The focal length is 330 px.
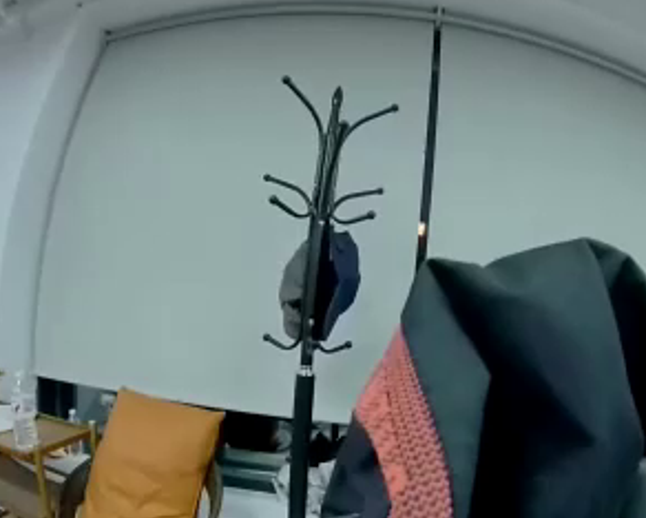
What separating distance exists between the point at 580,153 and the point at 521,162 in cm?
31.8

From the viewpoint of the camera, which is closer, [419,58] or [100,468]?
[100,468]

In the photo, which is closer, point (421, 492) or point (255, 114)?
point (421, 492)

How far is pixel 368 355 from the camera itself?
44.84 inches

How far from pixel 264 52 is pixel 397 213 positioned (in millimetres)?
1003

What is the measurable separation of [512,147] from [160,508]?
71.07 inches

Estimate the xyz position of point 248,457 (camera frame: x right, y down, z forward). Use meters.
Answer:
(-0.392, 0.927, 1.423)

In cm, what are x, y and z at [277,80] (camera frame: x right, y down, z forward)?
(-20.9, -78.0, 147.6)

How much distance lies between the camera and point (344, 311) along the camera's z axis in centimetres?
80.3

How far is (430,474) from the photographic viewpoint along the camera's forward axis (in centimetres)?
6.4

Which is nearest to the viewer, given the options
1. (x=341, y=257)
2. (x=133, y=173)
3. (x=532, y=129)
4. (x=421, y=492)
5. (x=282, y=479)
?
(x=421, y=492)

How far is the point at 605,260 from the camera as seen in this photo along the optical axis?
8.2 cm

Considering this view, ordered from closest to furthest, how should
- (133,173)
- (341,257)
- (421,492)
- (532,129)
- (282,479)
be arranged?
(421,492)
(341,257)
(282,479)
(532,129)
(133,173)

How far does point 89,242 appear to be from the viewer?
1430 mm

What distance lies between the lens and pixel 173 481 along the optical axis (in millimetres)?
823

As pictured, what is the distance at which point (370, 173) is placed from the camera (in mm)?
1305

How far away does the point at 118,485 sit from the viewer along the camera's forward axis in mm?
810

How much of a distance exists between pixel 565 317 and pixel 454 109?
1.503m

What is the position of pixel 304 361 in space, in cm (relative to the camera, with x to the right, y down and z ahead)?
(-5.1, 24.7, 79.3)

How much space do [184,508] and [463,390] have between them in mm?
1105

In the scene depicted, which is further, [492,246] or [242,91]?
[242,91]

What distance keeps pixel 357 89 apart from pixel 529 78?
0.788 metres

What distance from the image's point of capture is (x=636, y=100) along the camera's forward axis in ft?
4.200
